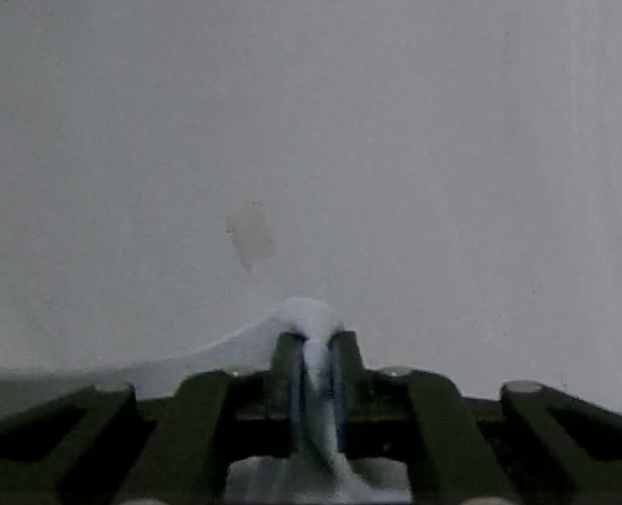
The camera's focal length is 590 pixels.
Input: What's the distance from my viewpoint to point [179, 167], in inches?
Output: 22.9
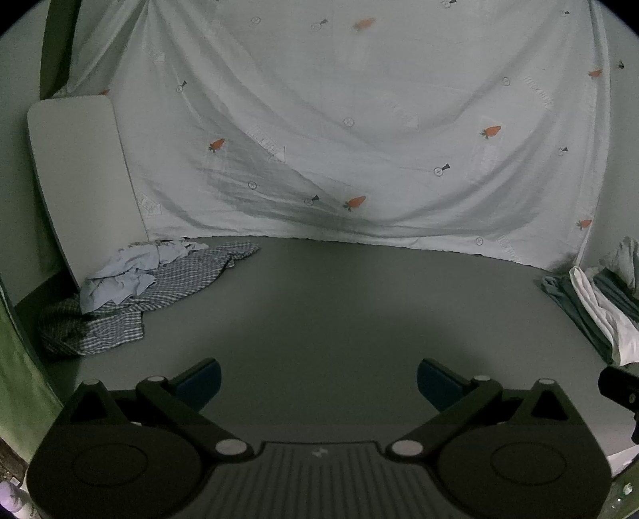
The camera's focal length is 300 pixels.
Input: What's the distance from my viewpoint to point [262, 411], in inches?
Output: 16.8
